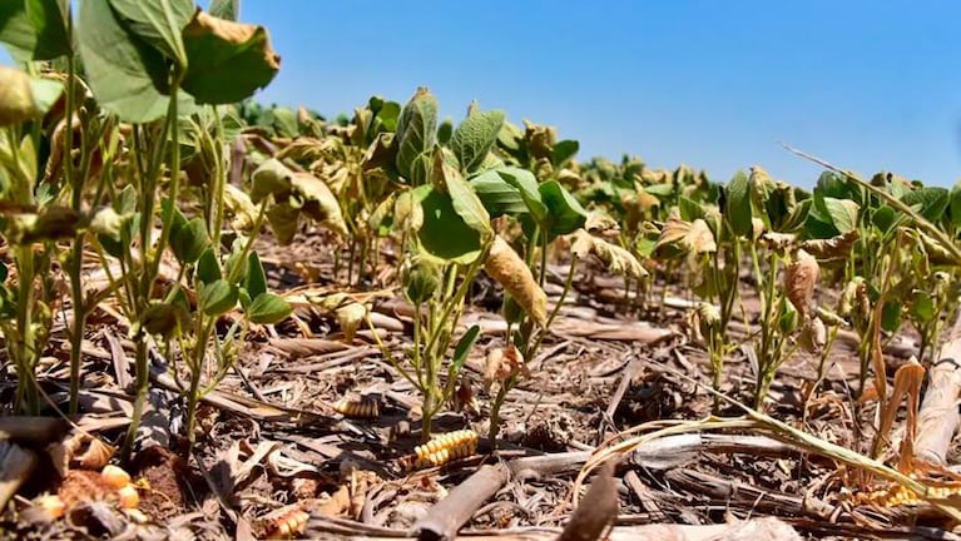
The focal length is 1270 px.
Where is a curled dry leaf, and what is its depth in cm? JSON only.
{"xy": [516, 279], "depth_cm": 77.8}
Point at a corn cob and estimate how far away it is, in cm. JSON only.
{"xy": [442, 450], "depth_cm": 85.0}
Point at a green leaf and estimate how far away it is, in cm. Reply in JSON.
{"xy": [416, 135], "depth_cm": 84.1}
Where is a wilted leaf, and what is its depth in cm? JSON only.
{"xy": [227, 59], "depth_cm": 67.0}
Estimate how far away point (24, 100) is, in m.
0.609
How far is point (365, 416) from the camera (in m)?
0.965
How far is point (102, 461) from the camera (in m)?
0.748
